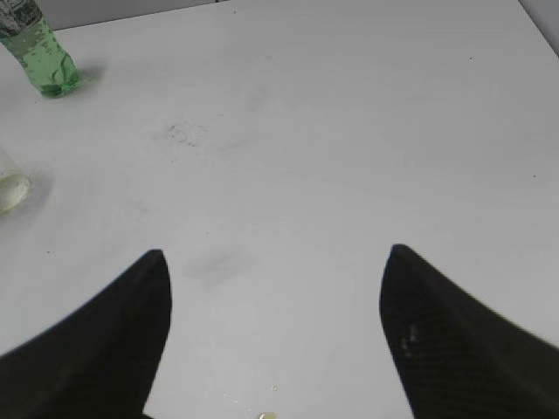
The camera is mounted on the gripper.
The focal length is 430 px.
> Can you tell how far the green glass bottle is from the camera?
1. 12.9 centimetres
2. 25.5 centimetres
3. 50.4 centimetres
3. 50.4 centimetres
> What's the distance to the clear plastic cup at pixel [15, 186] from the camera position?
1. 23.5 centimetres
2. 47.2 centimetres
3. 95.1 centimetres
2. 47.2 centimetres
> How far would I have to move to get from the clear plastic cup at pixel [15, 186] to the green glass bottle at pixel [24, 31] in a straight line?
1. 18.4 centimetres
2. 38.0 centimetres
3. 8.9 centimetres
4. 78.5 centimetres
1. 18.4 centimetres
